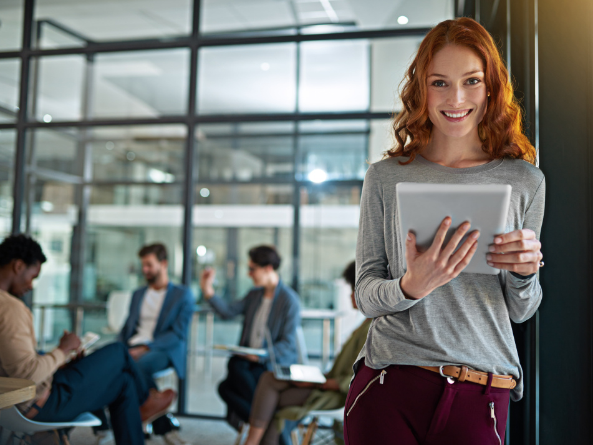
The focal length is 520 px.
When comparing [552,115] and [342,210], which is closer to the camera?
[552,115]

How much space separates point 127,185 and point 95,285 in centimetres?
116

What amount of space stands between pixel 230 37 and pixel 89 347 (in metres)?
3.23

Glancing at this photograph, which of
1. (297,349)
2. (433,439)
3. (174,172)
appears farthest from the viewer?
(174,172)

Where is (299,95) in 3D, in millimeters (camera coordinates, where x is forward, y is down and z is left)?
(5230, -1288, -32)

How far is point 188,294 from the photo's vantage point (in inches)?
162

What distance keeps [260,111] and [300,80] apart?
1.67 ft

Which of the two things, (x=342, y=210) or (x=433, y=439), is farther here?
(x=342, y=210)

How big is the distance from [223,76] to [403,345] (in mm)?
4622

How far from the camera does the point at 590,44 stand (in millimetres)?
1296

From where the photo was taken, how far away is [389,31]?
4386mm

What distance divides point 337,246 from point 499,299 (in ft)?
15.2

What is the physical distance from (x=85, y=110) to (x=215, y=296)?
2.58 m

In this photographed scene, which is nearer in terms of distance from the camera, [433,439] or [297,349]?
[433,439]

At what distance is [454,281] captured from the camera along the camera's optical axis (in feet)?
3.57

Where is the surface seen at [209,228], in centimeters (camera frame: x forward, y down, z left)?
(597, 6, 101)

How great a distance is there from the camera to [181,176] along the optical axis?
19.2 ft

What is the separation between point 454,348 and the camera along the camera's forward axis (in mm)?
1038

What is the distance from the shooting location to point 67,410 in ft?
8.28

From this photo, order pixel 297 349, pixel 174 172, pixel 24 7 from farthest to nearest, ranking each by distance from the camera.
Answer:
pixel 174 172, pixel 24 7, pixel 297 349

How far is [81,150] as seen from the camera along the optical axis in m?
5.66

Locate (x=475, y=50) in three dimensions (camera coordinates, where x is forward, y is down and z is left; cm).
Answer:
(112, -37, -39)

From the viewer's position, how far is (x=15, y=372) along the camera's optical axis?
2.35 meters
